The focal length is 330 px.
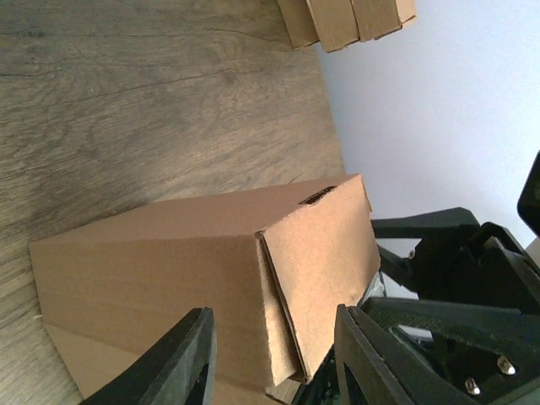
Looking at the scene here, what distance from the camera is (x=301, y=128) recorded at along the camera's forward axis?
0.50m

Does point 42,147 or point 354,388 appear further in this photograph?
point 42,147

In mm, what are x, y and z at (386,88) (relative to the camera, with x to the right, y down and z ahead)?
(196, -205, 574)

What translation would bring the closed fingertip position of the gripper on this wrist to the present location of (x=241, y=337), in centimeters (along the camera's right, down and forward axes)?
(-1.1, 0.8, 1.2)

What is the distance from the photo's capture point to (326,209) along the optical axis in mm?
135

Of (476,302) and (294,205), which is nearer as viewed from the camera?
(294,205)

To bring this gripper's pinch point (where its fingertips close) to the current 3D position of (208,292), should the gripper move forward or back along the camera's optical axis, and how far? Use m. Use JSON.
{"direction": "forward", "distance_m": 0.020}

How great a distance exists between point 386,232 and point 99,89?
0.746ft

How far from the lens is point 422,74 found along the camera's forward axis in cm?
53.9

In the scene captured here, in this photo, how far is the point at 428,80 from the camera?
53.9 cm

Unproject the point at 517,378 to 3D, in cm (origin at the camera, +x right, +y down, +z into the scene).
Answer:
(10.5, 7.4, 14.1)

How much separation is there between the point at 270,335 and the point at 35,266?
0.18 metres

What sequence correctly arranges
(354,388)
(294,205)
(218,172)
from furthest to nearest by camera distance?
(218,172) > (294,205) > (354,388)

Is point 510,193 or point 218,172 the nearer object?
point 218,172

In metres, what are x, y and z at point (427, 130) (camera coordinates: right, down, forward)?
(0.269, -0.131, 0.574)

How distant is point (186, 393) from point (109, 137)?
0.22 m

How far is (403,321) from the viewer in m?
0.15

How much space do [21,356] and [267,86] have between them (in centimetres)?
36.6

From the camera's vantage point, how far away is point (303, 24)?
45.7cm

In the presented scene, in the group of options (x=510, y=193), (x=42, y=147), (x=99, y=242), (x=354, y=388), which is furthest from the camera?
(x=510, y=193)

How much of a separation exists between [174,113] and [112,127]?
6.5 centimetres

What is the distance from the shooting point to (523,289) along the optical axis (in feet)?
0.52

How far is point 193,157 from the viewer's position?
0.32 metres

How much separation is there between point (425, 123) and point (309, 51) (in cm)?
23.5

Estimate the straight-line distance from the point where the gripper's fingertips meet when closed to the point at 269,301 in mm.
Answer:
9

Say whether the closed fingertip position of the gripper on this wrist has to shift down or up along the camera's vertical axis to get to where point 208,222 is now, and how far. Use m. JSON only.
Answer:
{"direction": "up", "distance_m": 0.028}

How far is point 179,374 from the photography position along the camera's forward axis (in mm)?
69
